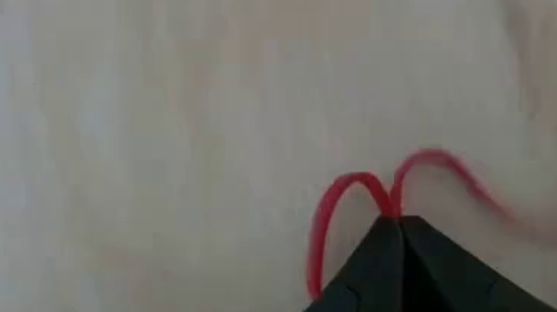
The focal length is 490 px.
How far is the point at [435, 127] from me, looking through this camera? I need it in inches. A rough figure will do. 4 in.
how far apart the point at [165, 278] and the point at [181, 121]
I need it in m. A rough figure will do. 0.04 m.
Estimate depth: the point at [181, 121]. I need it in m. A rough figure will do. 0.13 m.
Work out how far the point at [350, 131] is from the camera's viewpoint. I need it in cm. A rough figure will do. 12 cm.
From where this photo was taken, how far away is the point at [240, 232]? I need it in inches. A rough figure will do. 5 in.
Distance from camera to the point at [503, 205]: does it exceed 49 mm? Yes.
